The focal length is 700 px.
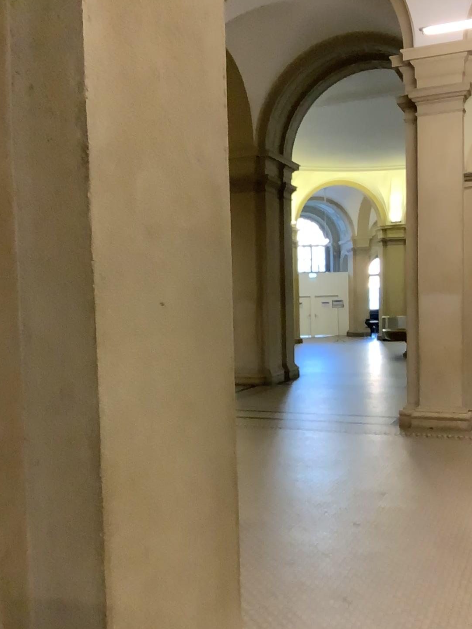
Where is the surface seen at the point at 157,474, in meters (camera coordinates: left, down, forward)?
(0.17, 0.36, 1.56)

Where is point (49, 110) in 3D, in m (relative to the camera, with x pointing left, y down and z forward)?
(0.36, -0.40, 1.38)

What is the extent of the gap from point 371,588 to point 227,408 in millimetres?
2520

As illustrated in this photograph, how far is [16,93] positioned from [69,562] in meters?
0.93

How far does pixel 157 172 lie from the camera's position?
5.21ft

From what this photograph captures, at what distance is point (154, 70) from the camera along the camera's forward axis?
1589 mm

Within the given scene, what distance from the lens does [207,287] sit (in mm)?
1770

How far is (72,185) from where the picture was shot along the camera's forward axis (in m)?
1.35

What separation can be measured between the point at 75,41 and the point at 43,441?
0.78 meters

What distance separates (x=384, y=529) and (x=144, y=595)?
11.9 feet

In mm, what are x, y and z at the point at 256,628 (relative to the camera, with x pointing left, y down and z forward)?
(-101, 1545, 3408)

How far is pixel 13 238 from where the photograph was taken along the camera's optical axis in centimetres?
138

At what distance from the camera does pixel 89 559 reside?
1.37m

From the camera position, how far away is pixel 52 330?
1.39 metres

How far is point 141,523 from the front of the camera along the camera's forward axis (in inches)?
58.9

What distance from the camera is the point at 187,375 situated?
1694 millimetres
